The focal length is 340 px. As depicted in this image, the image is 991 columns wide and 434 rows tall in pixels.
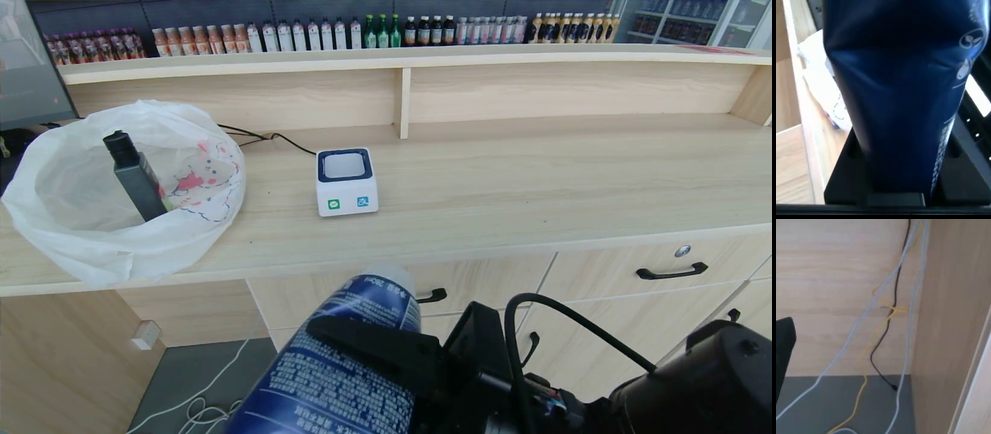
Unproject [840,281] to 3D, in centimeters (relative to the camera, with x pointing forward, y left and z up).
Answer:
(95.9, 11.4, 11.6)

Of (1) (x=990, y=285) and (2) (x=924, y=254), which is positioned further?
(2) (x=924, y=254)

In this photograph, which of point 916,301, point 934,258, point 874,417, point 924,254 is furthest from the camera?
point 874,417

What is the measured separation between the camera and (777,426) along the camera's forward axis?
1.11m

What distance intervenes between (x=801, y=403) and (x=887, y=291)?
47.5cm

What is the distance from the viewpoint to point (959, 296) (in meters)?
0.57

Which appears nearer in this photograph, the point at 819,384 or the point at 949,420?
the point at 949,420

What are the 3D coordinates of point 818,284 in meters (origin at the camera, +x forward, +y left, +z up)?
(0.965, 0.173, 0.110)

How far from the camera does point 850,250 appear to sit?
2.937 feet

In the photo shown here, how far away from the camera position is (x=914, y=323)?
41.67 inches

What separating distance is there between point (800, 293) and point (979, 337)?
25.18 inches

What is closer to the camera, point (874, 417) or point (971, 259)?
point (971, 259)

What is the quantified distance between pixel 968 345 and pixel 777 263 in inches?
23.60

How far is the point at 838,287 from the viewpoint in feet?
3.18

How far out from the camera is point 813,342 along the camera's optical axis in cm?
111.6

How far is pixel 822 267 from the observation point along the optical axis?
3.043ft

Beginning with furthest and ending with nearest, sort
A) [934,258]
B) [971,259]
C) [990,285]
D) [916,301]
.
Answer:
[916,301]
[934,258]
[971,259]
[990,285]

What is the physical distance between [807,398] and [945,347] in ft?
2.12

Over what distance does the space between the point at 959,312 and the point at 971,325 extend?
0.246ft

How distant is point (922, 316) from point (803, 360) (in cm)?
45.3

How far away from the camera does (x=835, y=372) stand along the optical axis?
47.87 inches

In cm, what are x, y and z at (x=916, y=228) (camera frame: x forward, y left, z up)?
(83.8, -7.9, 22.7)

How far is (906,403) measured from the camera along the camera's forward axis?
1142 millimetres
